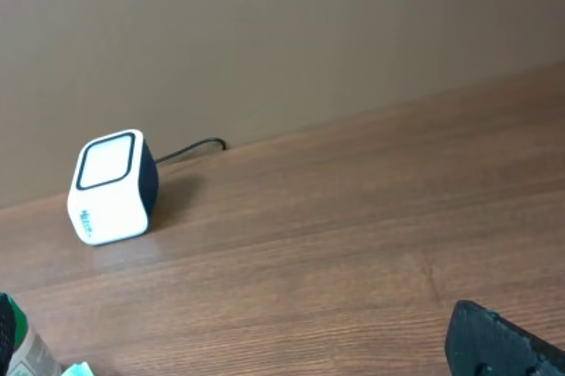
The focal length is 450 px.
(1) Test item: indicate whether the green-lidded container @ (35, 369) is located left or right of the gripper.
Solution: left
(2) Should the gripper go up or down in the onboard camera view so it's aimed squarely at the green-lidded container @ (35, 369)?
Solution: down
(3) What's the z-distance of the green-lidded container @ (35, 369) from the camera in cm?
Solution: 31.2 cm
